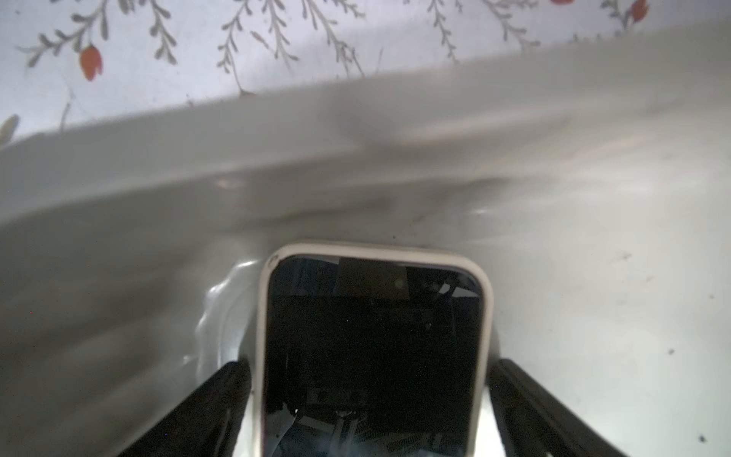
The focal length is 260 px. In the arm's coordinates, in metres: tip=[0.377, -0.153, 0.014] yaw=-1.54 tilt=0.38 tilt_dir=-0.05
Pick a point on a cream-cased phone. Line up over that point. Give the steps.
Cream-cased phone: at (372, 356)
Spot straight below the gripper: (365, 373)
Error right in the image ≈ 0.002 m
Error up in the image ≈ 0.009 m
Image right, in the arm's axes = (cos(yaw), sin(yaw)) = (cos(-1.54), sin(-1.54)) = (0.031, -1.000)
Image up, in the arm's axes = (-sin(yaw), cos(yaw)) = (1.000, 0.031)
Move = error right · image right + error up · image up = 0.002 · (0.031, -1.000) + 0.009 · (1.000, 0.031) = (0.009, -0.002) m
Goal = tip + move = (0.377, -0.153) + (0.009, -0.002) = (0.386, -0.155) m
Distance to move = √(0.009² + (-0.002)²) = 0.009 m
Already lined up (within 0.02 m)? 0.009 < 0.02, so yes
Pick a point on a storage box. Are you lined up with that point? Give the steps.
Storage box: at (276, 158)
Spot straight below the gripper: (365, 373)
Error right in the image ≈ -0.031 m
Error up in the image ≈ 0.074 m
Image right, in the arm's axes = (cos(yaw), sin(yaw)) = (cos(-1.54), sin(-1.54)) = (0.031, -1.000)
Image up, in the arm's axes = (-sin(yaw), cos(yaw)) = (1.000, 0.031)
Move = error right · image right + error up · image up = -0.031 · (0.031, -1.000) + 0.074 · (1.000, 0.031) = (0.073, 0.033) m
Goal = tip + move = (0.377, -0.153) + (0.073, 0.033) = (0.450, -0.120) m
Distance to move = √(0.073² + 0.033²) = 0.080 m
Lined up (within 0.02 m)? 0.080 ≥ 0.02, so no
